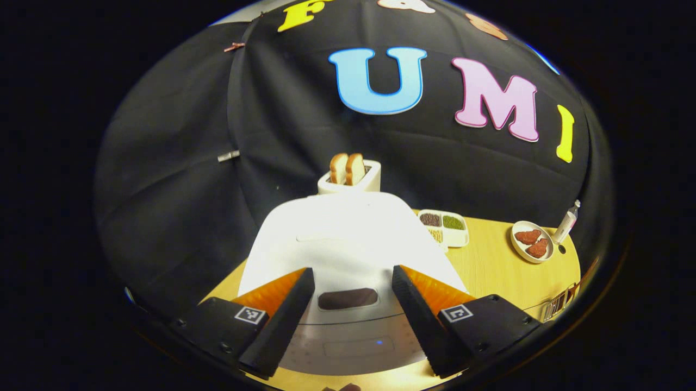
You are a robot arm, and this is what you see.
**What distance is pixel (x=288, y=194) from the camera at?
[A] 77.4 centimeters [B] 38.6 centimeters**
A

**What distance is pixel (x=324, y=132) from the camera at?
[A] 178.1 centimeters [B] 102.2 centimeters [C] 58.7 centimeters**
C

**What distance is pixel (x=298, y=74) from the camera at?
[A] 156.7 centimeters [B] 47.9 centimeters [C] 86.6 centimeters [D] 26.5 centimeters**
B

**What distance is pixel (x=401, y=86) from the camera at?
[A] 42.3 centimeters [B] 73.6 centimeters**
A

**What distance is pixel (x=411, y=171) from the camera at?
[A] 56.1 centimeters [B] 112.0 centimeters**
A

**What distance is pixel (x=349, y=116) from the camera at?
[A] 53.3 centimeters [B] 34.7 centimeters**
A

